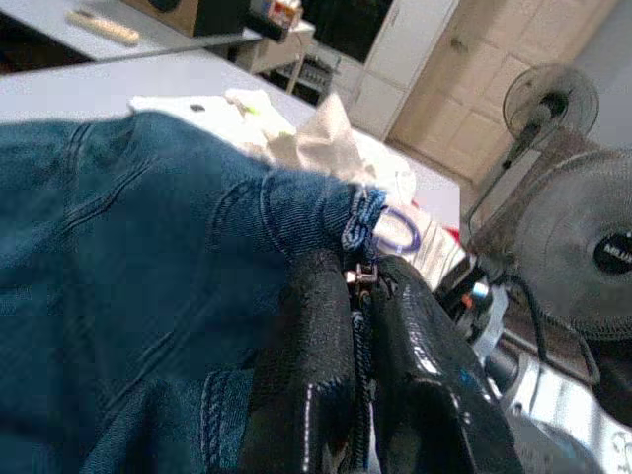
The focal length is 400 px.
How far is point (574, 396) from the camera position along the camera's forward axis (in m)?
0.235

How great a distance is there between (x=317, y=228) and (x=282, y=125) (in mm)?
677

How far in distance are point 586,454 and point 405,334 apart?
0.712 ft

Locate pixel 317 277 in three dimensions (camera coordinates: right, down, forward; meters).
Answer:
(-0.001, 0.008, 0.076)

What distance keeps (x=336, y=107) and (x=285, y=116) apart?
0.289m

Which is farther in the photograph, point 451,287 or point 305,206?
point 451,287

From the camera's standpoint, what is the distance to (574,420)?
0.731ft

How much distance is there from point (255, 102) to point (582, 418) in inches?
27.45

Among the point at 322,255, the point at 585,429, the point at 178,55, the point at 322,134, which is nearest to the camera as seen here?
the point at 322,255

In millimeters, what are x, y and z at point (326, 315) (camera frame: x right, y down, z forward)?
(1, 13, 66)

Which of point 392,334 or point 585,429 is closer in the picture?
point 392,334

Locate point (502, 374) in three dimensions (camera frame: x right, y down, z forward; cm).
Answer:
(10.4, 7.8, 22.6)

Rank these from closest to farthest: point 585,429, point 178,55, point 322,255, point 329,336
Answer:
point 329,336
point 322,255
point 585,429
point 178,55

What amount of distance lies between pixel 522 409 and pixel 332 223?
0.629 feet

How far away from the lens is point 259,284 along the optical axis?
0.112m

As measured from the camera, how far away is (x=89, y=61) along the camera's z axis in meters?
0.670

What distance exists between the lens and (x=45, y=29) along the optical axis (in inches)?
26.56

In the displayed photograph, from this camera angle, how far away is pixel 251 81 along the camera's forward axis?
85.8 centimetres

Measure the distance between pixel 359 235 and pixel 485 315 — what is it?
6.57 inches

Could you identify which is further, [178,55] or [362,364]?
[178,55]

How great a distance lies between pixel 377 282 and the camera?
8.1 centimetres

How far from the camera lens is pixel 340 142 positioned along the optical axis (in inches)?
20.94

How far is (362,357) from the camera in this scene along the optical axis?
0.074 metres
